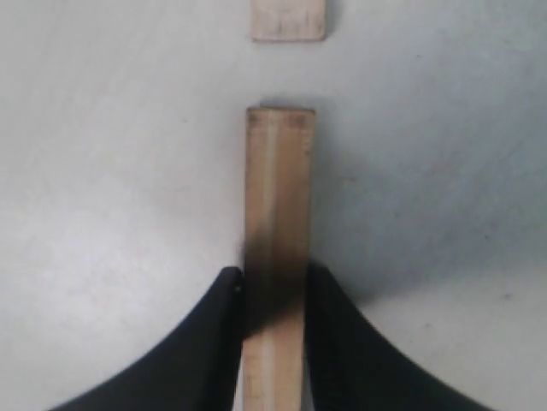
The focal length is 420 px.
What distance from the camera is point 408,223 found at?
11.6cm

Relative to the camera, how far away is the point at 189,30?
0.110 metres

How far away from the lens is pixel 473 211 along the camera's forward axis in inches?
4.45

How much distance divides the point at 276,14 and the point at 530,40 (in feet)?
0.199

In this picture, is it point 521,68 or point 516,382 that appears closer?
point 521,68

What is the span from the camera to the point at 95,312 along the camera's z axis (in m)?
0.136

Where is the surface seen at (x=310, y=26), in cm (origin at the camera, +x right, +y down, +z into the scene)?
(0.9, -3.9, 10.3)

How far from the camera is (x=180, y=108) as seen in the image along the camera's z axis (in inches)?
4.54

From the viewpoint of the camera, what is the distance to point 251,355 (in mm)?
74

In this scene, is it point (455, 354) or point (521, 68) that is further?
point (455, 354)

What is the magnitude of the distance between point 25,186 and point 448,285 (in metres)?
0.127

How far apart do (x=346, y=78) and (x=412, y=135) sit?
23mm

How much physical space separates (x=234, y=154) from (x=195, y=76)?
2.3cm

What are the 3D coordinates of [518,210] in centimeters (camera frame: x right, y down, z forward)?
(6.5, 0.6, 11.1)

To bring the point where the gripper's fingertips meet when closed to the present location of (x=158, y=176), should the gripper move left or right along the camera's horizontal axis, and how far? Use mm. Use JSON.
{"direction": "left", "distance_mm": 34}

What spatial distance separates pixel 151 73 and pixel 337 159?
5.5cm

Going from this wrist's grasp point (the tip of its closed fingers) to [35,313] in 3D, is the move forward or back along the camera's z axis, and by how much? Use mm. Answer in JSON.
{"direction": "forward", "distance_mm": 20}

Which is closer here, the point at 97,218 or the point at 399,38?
the point at 399,38

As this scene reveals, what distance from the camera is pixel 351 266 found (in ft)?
0.397

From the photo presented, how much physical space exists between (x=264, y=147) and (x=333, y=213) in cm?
2.9

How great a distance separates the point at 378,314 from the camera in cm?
12.4

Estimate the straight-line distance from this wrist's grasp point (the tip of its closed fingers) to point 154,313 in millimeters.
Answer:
42

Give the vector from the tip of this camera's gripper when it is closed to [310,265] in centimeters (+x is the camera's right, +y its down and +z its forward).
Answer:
(1.0, -0.9, 0.3)

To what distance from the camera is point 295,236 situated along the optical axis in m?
0.108

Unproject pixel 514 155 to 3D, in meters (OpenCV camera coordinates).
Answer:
(0.062, -0.008, 0.108)
